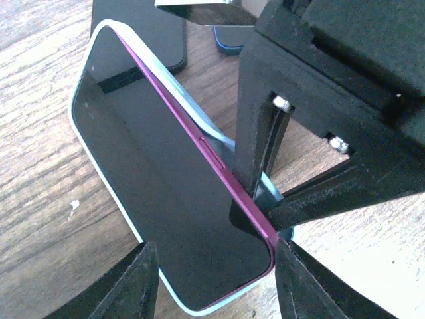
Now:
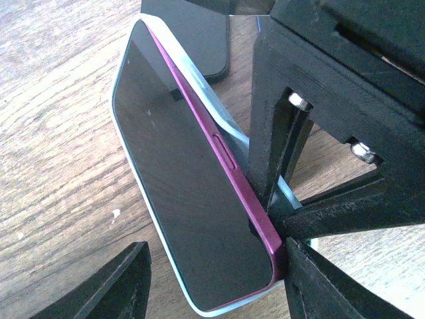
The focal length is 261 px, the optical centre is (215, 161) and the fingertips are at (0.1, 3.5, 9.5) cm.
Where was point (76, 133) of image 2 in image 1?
[25, 123]
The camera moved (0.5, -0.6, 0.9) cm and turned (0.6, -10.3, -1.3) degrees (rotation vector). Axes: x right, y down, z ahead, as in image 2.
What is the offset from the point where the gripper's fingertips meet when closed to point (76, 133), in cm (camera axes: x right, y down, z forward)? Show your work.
Same point in image 1: (25, 123)
Lens distortion: small, but the shift is too small to rely on once the turn is undone
Estimated depth ≈ 19.0 cm
Right of the camera = (x − centre x) × depth / focal length = (76 − 215) × 19.0 / 261 = -10.1 cm
Down from the camera = (y − centre y) × depth / focal length = (133 − 161) × 19.0 / 261 = -2.0 cm
Offset = (right, down, depth) − fingertips = (-10.1, -2.0, 19.0) − (0.1, 3.5, 9.5) = (-10.2, -5.5, 9.5) cm
If I closed now, would that point be between the fingertips? no
